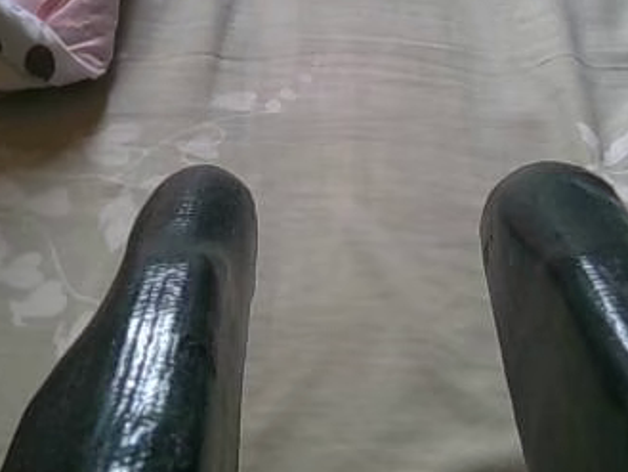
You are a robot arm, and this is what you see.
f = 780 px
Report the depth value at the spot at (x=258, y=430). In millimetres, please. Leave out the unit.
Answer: 347
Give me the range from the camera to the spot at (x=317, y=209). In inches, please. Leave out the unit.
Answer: 16
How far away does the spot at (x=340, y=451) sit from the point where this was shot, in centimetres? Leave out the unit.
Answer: 34
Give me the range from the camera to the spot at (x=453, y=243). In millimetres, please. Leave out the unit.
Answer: 405
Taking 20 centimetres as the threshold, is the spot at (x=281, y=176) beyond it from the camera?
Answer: Yes
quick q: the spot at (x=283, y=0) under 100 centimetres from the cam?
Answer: Yes
